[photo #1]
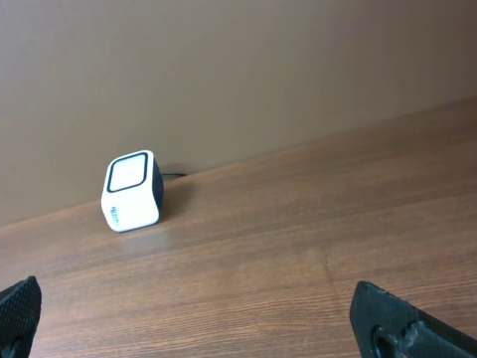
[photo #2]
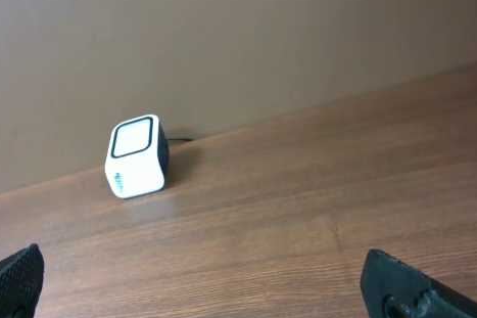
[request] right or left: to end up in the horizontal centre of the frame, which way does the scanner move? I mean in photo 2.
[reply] Right.
